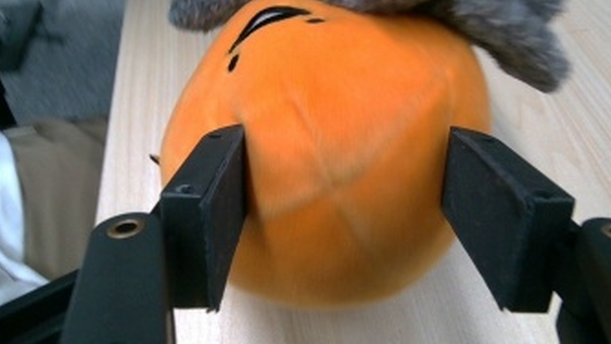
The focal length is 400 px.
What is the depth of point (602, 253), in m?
0.059
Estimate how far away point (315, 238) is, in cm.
9.1
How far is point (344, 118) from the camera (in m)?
0.089
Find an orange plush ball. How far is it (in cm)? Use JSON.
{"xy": [346, 86], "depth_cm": 9.2}
